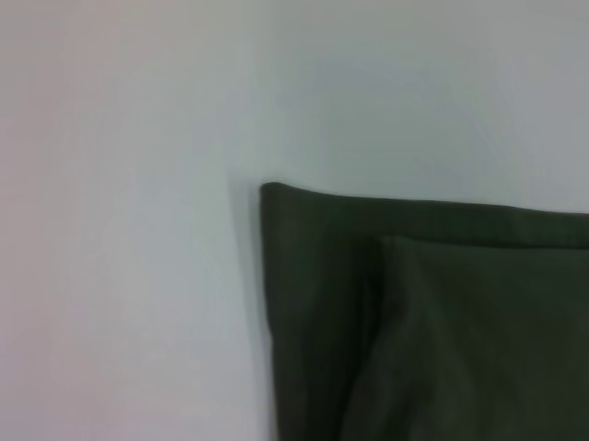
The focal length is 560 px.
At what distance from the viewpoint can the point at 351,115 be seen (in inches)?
11.04

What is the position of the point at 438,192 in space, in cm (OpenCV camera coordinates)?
(7.6, -1.6, 28.4)

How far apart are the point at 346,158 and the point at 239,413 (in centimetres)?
12.8

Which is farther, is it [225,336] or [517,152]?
[517,152]

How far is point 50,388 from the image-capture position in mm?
188

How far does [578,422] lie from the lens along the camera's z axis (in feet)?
0.85

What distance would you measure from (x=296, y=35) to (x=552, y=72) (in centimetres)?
17.5

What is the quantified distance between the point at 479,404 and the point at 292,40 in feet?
0.63

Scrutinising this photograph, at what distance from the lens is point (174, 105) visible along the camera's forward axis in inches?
9.59

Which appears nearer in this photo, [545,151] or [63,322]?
[63,322]

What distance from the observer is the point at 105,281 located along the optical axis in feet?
0.68

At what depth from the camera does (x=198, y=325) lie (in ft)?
0.70

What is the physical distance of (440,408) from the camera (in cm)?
22.2

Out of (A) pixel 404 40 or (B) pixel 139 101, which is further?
(A) pixel 404 40

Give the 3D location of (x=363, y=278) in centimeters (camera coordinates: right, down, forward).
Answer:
(3.3, 2.4, 24.7)

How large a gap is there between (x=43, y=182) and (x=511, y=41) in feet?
0.93

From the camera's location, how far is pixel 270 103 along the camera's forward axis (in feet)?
0.87

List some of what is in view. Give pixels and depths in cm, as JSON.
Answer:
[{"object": "shirt", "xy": [414, 322], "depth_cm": 23.1}]
